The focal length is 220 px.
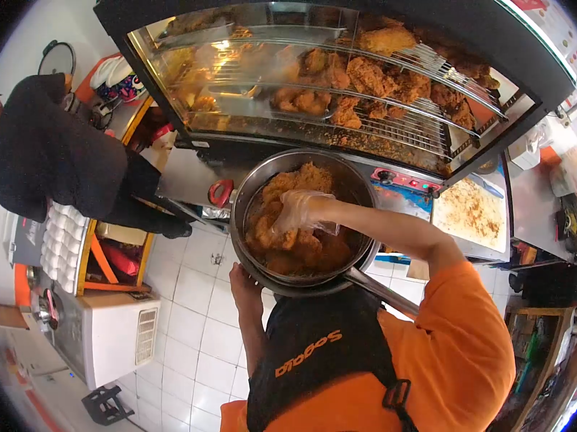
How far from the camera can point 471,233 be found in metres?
0.61

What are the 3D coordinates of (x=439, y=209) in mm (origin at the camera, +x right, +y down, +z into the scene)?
(531, -23, 644)

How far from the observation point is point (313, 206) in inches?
16.44

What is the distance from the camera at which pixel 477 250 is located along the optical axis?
625 mm

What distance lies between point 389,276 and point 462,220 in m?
0.93

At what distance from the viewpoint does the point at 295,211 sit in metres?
0.43

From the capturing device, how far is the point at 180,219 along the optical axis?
1.46 m

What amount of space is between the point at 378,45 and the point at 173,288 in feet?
6.03

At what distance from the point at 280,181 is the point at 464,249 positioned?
2.434 feet

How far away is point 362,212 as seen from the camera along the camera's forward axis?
1.294ft

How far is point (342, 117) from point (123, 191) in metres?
1.23

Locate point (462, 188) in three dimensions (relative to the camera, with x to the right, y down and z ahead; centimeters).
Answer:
(68.0, -10.9, 66.1)

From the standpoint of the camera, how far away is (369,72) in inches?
14.47

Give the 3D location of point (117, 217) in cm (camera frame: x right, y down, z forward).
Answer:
(-107.1, 0.8, 107.3)

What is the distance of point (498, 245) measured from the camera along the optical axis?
1.939 ft

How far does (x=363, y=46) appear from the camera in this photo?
287 mm
